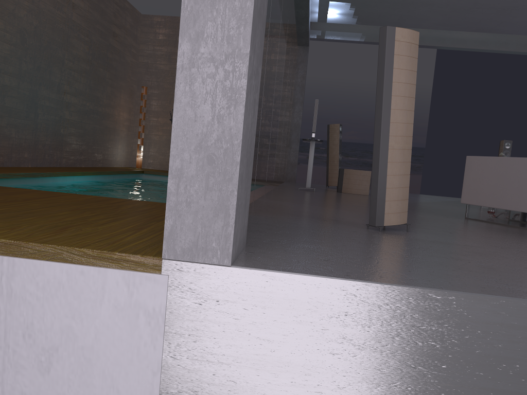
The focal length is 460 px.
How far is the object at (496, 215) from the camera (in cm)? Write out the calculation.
Endpoints: (487, 213), (505, 214)
Physical size ~ 23.3 cm
Size in the image = sqrt((505 - 487)**2 + (214 - 213)**2) = 18 px
Depth = focal length * physical size / size in the image = 460 * 23.3 / 18 = 595.4 cm
